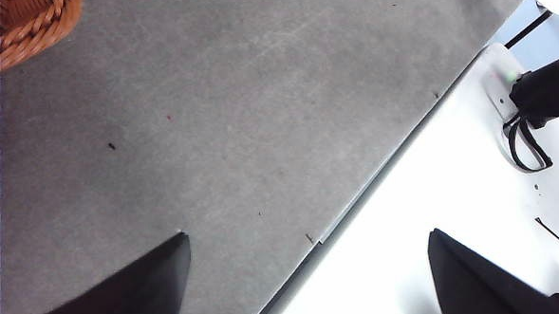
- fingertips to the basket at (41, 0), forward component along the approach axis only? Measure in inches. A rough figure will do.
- 6 inches
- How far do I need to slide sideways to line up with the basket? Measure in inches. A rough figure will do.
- 6 inches left
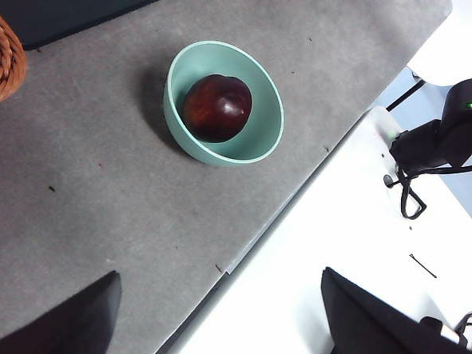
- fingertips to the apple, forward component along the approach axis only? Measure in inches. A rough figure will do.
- 9 inches
